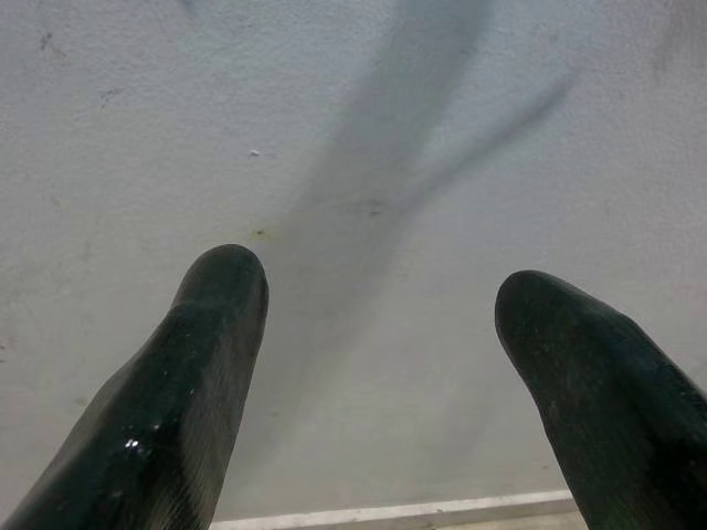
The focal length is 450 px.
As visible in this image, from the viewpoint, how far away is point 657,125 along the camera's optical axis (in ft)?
1.03

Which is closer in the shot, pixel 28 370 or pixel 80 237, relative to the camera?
pixel 80 237

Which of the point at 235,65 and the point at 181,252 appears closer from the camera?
the point at 235,65

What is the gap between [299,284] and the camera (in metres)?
0.36

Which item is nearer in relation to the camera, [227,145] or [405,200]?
[227,145]

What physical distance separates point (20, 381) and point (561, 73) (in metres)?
0.47

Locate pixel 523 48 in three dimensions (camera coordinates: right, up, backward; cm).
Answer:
(9.6, 12.6, -25.9)

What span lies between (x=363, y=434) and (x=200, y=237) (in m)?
0.36

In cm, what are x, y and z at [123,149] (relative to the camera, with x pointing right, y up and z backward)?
(-13.5, 6.6, -25.7)

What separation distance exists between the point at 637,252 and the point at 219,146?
0.37 m

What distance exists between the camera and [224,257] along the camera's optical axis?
9.6cm

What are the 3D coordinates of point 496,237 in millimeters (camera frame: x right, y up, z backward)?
(111, 22, -360)

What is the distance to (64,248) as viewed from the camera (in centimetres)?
29.4

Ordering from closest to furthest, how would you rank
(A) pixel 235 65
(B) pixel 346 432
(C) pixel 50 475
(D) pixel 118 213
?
(C) pixel 50 475, (A) pixel 235 65, (D) pixel 118 213, (B) pixel 346 432

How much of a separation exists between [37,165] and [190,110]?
94 millimetres

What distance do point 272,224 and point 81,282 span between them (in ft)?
0.47

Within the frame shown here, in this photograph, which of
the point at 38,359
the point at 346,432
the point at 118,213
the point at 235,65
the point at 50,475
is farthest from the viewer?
the point at 346,432

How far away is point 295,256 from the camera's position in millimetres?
336

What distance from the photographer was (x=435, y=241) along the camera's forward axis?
0.35 m

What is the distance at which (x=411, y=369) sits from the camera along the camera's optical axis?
0.47 meters

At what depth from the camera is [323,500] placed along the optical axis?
71.4 centimetres

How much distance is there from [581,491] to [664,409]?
2.4 cm

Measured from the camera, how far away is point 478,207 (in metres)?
0.34
